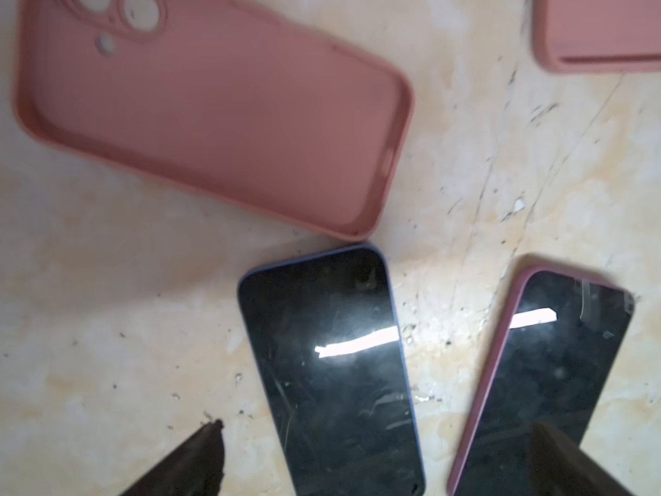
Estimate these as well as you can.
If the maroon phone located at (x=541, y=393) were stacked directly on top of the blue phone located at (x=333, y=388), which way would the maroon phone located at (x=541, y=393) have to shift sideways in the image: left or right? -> left
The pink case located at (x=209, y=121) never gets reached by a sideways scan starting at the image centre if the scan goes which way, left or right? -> right
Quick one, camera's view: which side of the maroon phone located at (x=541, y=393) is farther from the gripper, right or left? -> right
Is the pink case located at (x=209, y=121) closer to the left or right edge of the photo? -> left
